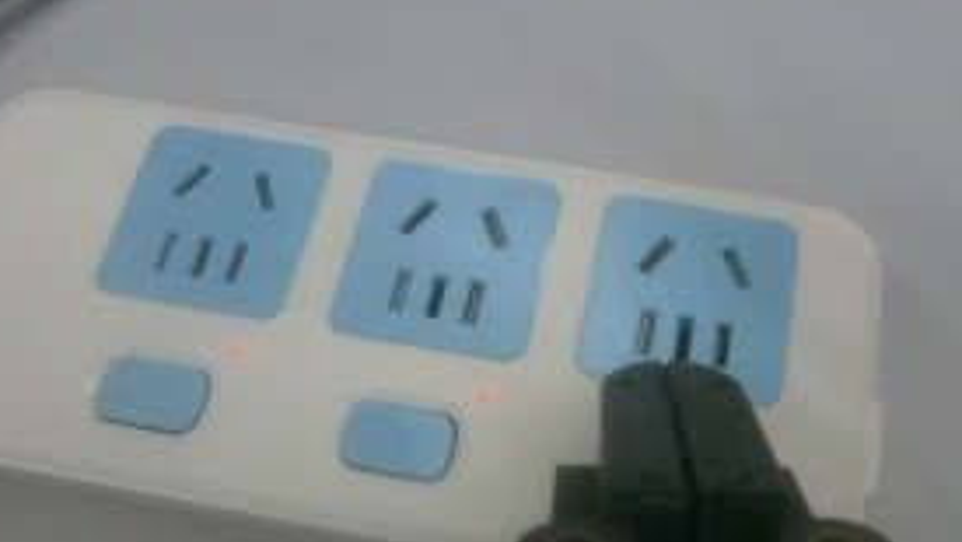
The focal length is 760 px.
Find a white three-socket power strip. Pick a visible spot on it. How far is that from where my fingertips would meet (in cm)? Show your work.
Where the fingertips would meet: pixel (657, 418), depth ≈ 11.2 cm
White three-socket power strip: pixel (257, 316), depth ≈ 12.8 cm
Ahead = object depth - fingertip depth = 12.8 - 11.2 = 1.6 cm
Right of the fingertips ≈ -6.6 cm
Down from the fingertips ≈ -1.6 cm
Distance = sqrt(ahead^2 + right^2 + down^2) = sqrt(1.6^2 + (-6.6)^2 + (-1.6)^2) = 7.0 cm
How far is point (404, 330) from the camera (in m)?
0.127
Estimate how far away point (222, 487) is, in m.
0.119
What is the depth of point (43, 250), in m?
0.132
